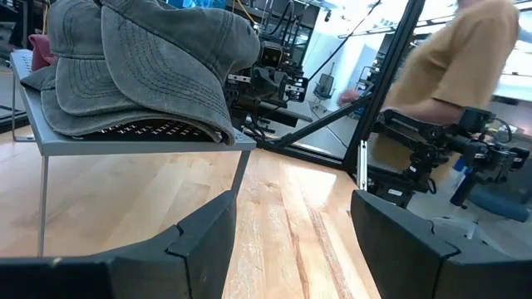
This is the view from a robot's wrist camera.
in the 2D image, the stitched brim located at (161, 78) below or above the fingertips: above
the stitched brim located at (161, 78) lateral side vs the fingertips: left
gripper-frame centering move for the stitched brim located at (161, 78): 9.9 centimetres to the left, 3.7 centimetres up
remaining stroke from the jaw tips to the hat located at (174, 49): 15.9 centimetres
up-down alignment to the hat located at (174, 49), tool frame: 6.0 centimetres up
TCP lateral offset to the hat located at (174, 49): 9.4 centimetres to the left
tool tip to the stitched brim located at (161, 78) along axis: 13.3 centimetres
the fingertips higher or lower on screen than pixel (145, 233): higher
